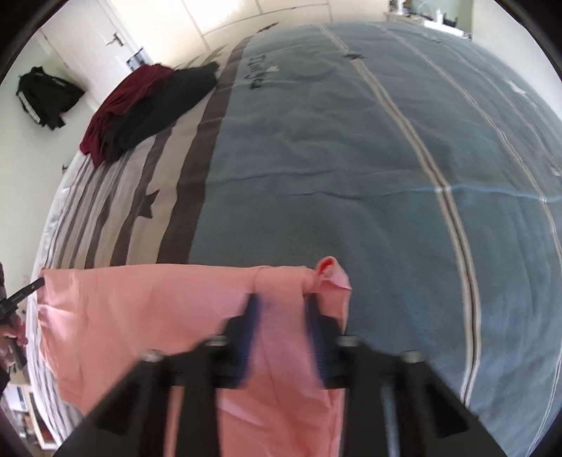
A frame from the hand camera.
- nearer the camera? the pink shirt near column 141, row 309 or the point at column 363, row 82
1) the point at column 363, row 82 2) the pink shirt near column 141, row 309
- 2) the pink shirt near column 141, row 309
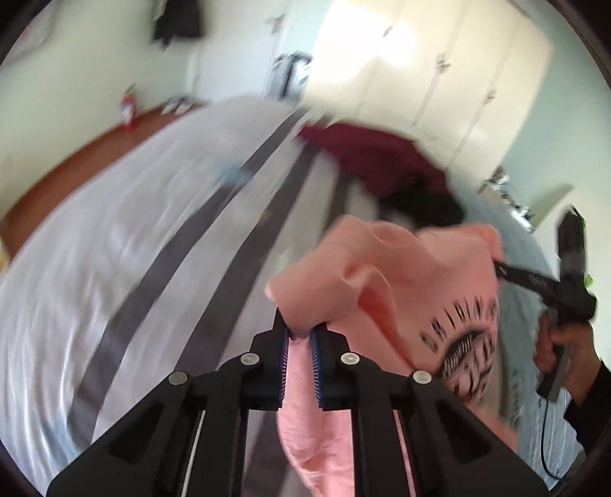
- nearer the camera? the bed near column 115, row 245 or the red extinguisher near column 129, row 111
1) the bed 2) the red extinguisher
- 1) the bed
